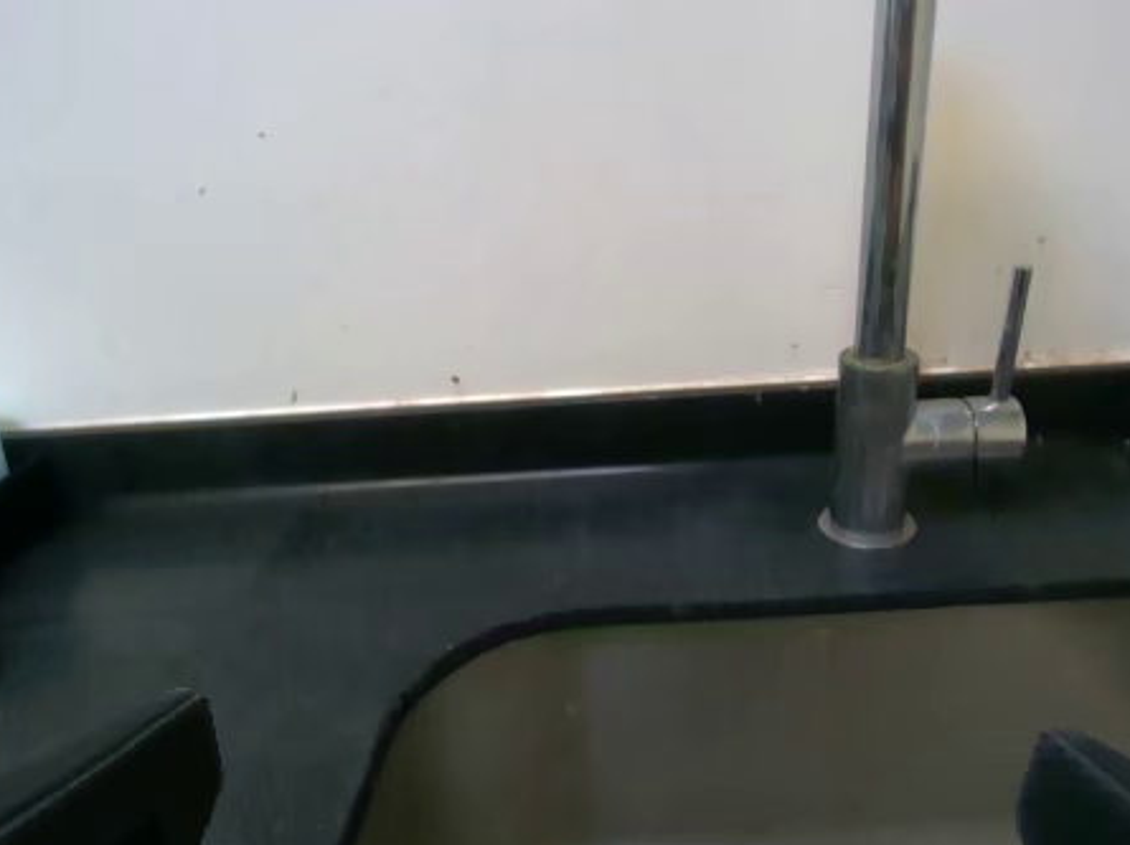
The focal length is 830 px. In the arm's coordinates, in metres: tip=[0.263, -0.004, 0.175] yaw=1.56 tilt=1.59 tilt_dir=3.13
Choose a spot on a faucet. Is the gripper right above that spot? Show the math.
Faucet: at (895, 432)
Spot straight below the gripper: below the picture
Error right in the picture ≈ 0.115 m
Error up in the picture ≈ 0.283 m
Picture right, in the arm's axes = (cos(yaw), sin(yaw)) = (cos(1.56), sin(1.56)) = (0.011, 1.000)
Picture up, in the arm's axes = (-sin(yaw), cos(yaw)) = (-1.000, 0.011)
Move = error right · picture right + error up · picture up = 0.115 · (0.011, 1.000) + 0.283 · (-1.000, 0.011) = (-0.282, 0.118) m
Target = tip + move = (0.263, -0.004) + (-0.282, 0.118) = (-0.019, 0.114) m
Length of the move = √((-0.282)² + 0.118²) = 0.306 m
Lined up (within 0.02 m)? 0.306 ≥ 0.02, so no
